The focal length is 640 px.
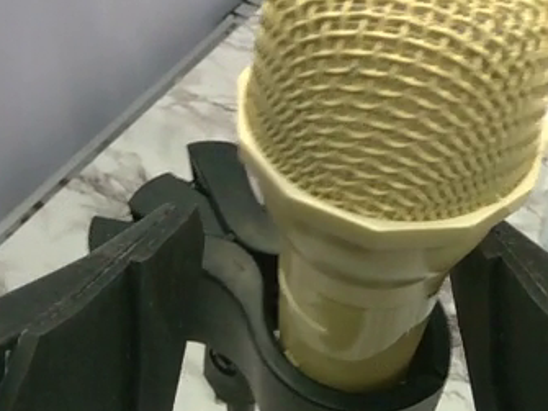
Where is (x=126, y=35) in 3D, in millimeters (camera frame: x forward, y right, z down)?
(643, -145, -169)

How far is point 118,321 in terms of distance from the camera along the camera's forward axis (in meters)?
0.104

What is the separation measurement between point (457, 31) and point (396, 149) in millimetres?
17

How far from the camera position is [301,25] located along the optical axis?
82mm

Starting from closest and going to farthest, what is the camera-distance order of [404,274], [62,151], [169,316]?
[404,274]
[169,316]
[62,151]

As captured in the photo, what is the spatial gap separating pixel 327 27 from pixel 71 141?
0.599 meters

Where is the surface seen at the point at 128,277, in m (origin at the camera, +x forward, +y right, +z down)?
(0.107, -0.023, 0.011)

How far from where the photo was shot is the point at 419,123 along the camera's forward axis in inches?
3.16

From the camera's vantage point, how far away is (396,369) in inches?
5.54

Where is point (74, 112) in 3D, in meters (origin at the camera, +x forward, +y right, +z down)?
(0.629, -0.188, -0.090)

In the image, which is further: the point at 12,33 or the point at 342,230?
the point at 12,33

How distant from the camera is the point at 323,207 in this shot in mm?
89

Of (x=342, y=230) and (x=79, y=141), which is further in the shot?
(x=79, y=141)

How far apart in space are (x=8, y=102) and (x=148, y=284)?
484mm

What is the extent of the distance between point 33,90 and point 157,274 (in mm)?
494

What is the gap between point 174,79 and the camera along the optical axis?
2.286ft

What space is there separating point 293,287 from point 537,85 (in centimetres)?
6.2

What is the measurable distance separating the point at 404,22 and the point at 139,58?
25.07 inches

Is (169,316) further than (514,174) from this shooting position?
Yes

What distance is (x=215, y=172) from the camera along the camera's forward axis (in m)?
0.185

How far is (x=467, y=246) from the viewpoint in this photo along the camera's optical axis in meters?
0.100

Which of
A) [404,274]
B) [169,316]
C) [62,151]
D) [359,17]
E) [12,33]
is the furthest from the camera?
[62,151]

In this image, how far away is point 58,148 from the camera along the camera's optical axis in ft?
2.068
